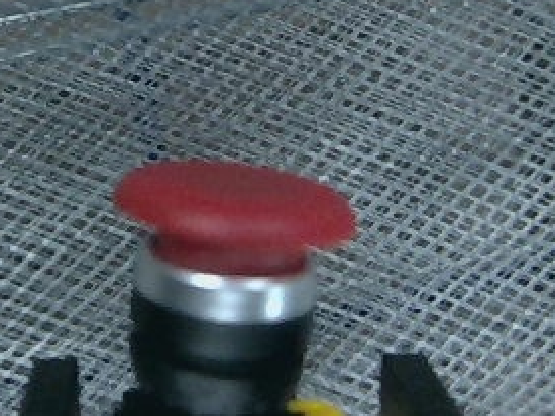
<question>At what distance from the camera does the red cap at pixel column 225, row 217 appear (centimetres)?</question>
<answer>15.9</answer>
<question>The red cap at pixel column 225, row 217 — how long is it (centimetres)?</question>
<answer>4.0</answer>
